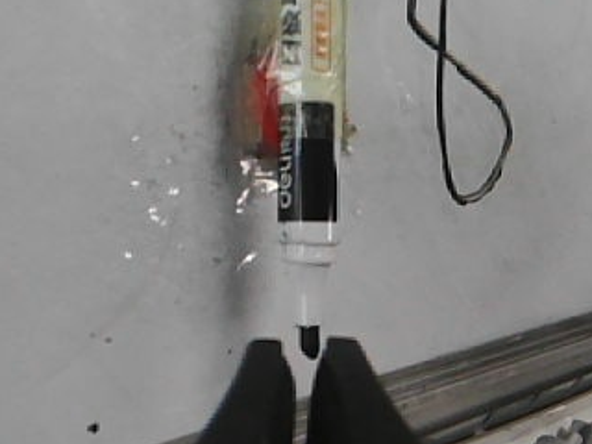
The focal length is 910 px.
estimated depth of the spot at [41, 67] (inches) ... 7.6
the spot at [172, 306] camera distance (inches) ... 8.6
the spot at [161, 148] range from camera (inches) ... 8.4
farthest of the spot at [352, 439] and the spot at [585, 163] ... spot at [585, 163]
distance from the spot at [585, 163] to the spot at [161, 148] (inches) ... 7.2
